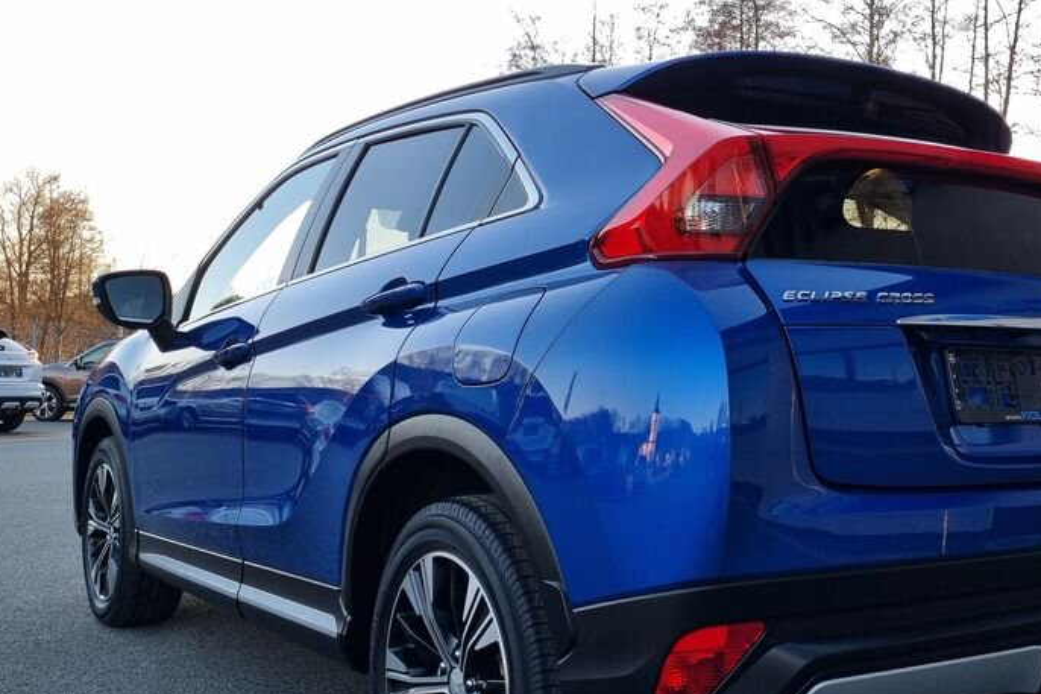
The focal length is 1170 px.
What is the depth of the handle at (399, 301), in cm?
224.7
